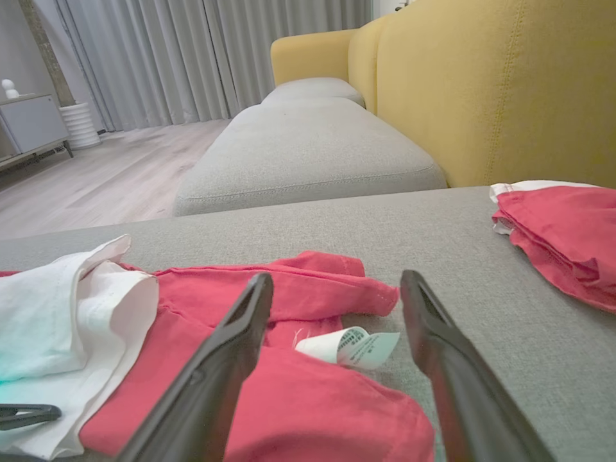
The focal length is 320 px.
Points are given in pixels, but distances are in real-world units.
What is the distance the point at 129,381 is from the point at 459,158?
2.050ft

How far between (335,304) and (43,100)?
3.206 metres

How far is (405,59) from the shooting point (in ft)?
3.125

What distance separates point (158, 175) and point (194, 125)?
1.703 meters

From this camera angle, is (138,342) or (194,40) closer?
(138,342)

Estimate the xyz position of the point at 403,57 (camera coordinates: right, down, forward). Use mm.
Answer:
(293, -531, 982)

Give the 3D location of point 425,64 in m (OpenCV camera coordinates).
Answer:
(0.286, -0.404, 0.774)

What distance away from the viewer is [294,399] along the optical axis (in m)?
0.136

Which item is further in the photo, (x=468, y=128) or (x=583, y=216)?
(x=468, y=128)

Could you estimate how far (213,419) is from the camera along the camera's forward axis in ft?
0.209

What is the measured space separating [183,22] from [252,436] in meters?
3.907

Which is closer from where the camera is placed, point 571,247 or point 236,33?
point 571,247

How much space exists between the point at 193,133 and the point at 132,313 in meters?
3.163

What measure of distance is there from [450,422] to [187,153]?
8.321ft

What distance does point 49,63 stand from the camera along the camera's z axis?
2.788 meters

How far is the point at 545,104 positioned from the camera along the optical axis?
473mm

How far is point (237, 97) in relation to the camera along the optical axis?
138.50 inches

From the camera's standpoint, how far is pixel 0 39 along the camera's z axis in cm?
254.5

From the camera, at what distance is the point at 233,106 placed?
3.553 meters

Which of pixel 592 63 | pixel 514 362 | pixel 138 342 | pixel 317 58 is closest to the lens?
pixel 514 362

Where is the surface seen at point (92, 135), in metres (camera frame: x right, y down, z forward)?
(-1.940, -0.857, 3.033)

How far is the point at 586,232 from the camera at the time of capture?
0.215 metres

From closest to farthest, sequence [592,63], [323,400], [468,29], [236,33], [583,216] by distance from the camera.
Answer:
[323,400]
[583,216]
[592,63]
[468,29]
[236,33]
